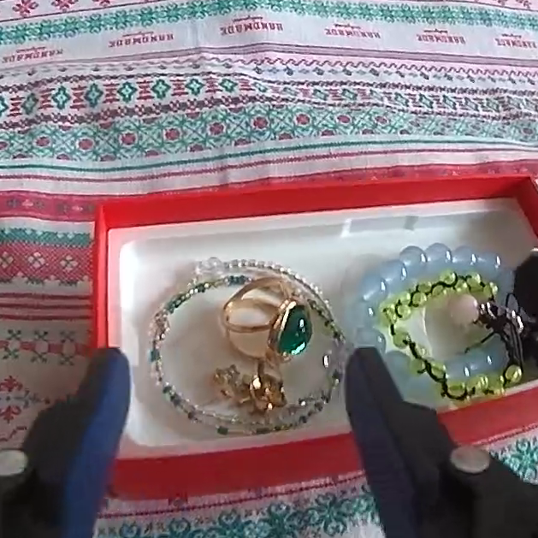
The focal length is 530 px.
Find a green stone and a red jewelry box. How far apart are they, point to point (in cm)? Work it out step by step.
Green stone: at (297, 330), depth ≈ 15.8 cm
Red jewelry box: at (178, 461), depth ≈ 12.8 cm
Difference across the image ≈ 4.5 cm
Depth difference = 15.8 − 12.8 = 3.0 cm
Distance = √(difference across the image² + depth difference²) = √(4.5² + 3.0²) = 5.4 cm
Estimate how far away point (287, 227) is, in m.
0.19
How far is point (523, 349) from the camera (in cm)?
15.9
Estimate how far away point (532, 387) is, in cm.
13.7
